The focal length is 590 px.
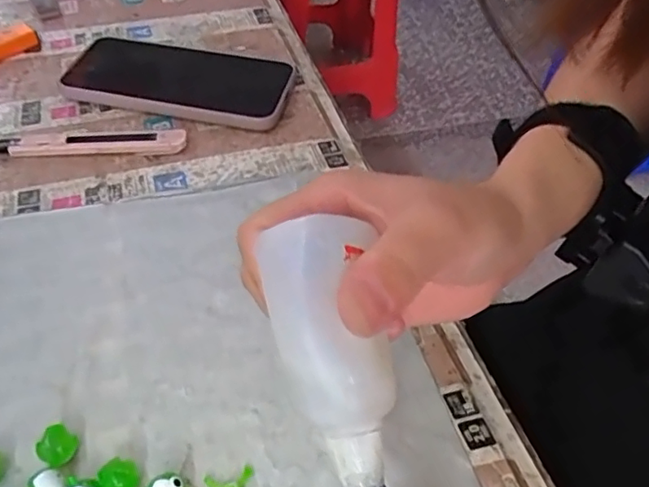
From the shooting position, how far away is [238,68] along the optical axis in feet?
1.45

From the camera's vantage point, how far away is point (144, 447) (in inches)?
9.67

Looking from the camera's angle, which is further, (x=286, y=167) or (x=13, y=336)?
(x=286, y=167)

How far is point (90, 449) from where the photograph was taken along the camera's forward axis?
0.24 metres

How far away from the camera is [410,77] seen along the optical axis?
80.51 inches

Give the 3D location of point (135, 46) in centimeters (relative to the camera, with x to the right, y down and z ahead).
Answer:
(-14.6, -15.2, 44.7)

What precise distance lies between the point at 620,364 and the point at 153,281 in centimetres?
24.4

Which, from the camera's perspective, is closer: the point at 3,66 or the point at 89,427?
the point at 89,427

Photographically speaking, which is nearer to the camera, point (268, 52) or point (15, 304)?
point (15, 304)

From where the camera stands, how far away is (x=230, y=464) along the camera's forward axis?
243 millimetres

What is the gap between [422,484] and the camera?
9.65 inches

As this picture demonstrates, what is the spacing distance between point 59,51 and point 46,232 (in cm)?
21.4

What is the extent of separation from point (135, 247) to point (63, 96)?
0.541 ft

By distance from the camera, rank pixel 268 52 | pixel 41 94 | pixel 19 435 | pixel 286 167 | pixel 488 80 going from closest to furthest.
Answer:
pixel 19 435, pixel 286 167, pixel 41 94, pixel 268 52, pixel 488 80

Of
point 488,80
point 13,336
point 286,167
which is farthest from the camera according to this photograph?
point 488,80

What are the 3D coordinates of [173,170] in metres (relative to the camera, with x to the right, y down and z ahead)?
(-0.097, -0.047, 0.371)

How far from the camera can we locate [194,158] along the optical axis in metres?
0.38

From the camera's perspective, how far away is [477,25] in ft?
7.92

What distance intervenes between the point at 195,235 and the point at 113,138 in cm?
10.4

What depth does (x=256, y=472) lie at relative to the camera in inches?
9.51

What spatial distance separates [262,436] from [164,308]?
3.40 inches

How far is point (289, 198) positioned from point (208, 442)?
0.12 m

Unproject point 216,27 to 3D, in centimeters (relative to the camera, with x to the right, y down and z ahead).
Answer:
(-9.3, -18.5, 49.9)
